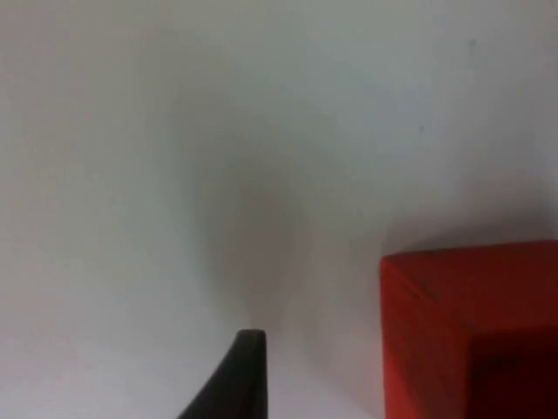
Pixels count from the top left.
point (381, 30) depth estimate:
13 centimetres
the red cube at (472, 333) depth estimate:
9 centimetres
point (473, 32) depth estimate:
13 centimetres
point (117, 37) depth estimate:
12 centimetres
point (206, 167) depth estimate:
13 centimetres
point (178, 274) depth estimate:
13 centimetres
